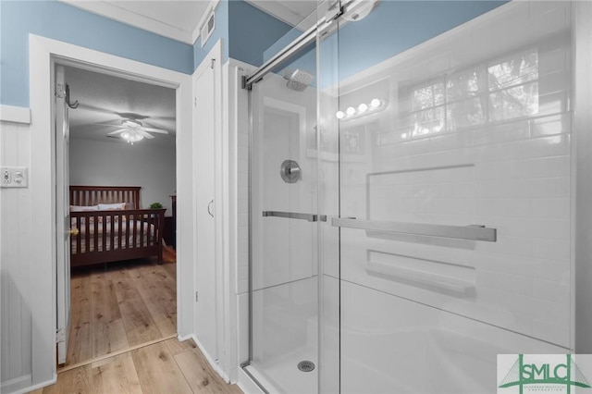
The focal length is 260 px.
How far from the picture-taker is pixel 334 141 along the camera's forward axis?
1.24 metres

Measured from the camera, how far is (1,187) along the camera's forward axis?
1460 mm

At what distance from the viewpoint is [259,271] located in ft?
5.46

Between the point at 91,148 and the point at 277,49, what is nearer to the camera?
the point at 277,49

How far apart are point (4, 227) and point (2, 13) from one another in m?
1.19

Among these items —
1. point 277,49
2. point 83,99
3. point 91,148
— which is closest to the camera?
point 277,49

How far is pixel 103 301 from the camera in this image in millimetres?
2773

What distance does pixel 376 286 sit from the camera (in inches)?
47.1

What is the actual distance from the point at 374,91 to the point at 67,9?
1990 millimetres

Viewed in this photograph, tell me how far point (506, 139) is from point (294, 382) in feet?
4.96

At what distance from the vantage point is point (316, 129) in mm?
1331

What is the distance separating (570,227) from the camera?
28.0 inches

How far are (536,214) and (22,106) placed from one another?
8.04ft

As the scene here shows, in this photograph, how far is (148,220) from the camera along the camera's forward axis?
4.19 meters

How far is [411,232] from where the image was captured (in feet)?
2.86

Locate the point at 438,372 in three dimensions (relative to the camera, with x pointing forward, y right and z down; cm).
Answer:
(100, 54, 66)

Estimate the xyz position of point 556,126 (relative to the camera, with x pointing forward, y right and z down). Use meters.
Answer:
(0.71, 0.70, -0.19)

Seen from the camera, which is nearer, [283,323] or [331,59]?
[331,59]

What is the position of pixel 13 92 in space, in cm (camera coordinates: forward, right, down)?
(150, -160, -59)

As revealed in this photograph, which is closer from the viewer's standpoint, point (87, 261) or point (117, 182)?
point (87, 261)

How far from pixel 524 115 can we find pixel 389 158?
0.43m

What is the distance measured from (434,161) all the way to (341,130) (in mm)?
425

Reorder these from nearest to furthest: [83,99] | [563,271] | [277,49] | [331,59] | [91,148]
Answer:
[563,271]
[331,59]
[277,49]
[83,99]
[91,148]
